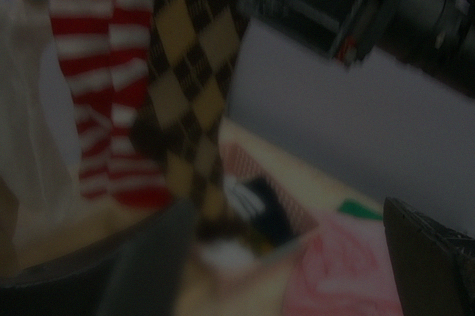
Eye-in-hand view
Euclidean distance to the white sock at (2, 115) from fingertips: 30.8 centimeters
